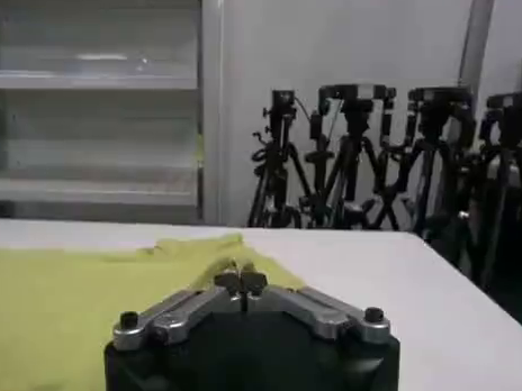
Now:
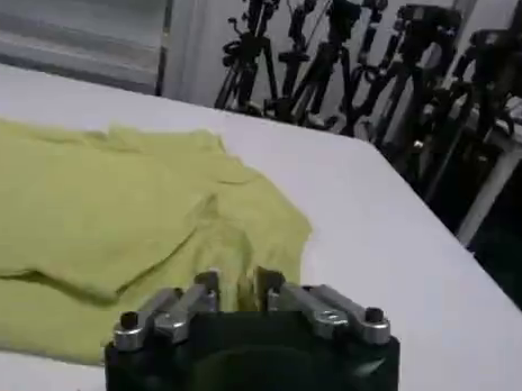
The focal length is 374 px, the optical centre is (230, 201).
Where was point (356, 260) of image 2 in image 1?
[429, 376]
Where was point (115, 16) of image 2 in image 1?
[153, 149]
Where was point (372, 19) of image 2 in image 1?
[386, 107]
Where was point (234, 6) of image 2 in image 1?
[256, 122]
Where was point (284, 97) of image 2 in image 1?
[317, 192]
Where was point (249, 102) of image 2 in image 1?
[285, 204]
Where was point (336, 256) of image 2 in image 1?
[408, 375]
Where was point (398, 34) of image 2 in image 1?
[414, 114]
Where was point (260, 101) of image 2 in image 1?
[295, 201]
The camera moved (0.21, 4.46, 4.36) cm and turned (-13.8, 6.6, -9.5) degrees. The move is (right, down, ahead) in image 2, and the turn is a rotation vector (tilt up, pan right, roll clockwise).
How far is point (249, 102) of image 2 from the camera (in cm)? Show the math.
Match in image 1: (285, 204)
Lens distortion: small
Without the rotation = (285, 204) rotated by (13.8, -6.6, 9.5) degrees = (249, 119)
Disparity in y = 119 − 102 = 17 px
Pixels from centre = 119 − 201 = -82 px
Depth = (focal length × move down − pixels from centre × move ahead) / disparity = (374 × 4.46 − (-82) × 4.36) / 17 = (1668.04 − (-357.52)) / 17 = 2025.56 / 17 = 119.2 cm
